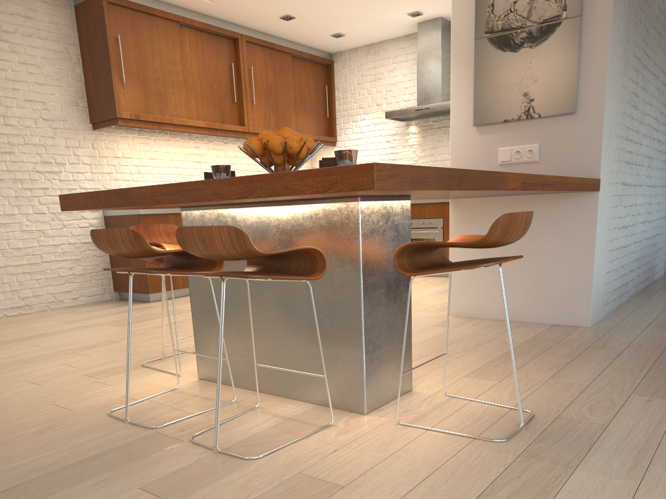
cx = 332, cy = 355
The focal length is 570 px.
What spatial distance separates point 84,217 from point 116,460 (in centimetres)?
429

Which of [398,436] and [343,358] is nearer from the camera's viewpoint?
[398,436]

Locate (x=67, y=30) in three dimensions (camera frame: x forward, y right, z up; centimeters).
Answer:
(517, -242, 296)

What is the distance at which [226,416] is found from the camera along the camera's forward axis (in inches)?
91.4

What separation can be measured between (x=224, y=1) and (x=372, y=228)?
15.2 ft

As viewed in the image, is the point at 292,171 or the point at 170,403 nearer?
the point at 292,171

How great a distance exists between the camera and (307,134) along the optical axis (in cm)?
724

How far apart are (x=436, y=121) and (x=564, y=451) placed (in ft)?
19.3

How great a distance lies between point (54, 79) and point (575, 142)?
450 centimetres

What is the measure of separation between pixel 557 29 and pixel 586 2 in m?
0.19

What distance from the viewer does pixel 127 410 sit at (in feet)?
7.50

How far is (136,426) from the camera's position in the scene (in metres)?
2.25

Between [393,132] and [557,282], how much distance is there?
4240 millimetres

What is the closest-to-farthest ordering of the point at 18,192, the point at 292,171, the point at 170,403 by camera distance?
the point at 292,171 < the point at 170,403 < the point at 18,192

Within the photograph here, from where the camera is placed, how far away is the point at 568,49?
3366 mm

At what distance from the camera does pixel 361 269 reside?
6.95ft

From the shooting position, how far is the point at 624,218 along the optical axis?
4.09 meters

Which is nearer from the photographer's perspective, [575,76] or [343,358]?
[343,358]

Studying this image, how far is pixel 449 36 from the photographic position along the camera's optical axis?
6.40 m

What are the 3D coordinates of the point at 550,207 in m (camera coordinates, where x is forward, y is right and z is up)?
(3.65, 1.40, 0.95)

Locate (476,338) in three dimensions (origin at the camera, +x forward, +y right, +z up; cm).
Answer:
(349, 88, 10)

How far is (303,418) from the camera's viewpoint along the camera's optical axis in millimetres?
2254

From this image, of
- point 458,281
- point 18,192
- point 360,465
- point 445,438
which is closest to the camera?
point 360,465
